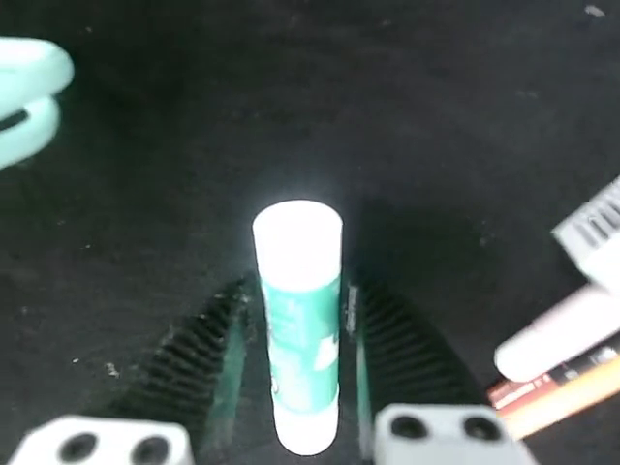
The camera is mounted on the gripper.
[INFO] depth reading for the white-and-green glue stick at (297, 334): 11.6 centimetres
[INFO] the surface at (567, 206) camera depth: 10.7 centimetres
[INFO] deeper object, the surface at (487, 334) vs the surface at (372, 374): the surface at (487, 334)
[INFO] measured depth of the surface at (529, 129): 9.8 centimetres
